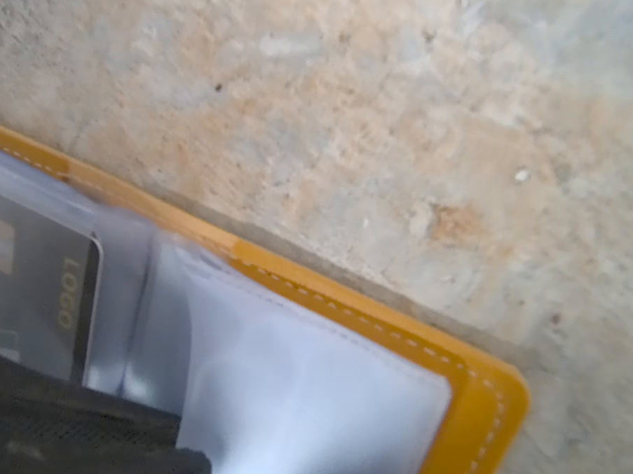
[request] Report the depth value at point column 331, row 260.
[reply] 9.1 cm
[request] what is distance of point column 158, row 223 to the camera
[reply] 10.2 cm
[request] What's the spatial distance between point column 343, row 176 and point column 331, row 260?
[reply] 1.5 cm
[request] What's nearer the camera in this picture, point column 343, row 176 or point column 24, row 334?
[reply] point column 343, row 176
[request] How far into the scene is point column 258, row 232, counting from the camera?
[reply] 9.6 cm
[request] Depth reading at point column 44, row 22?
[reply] 10.7 cm
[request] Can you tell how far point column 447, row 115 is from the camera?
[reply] 8.2 cm
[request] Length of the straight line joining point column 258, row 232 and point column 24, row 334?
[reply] 7.0 cm
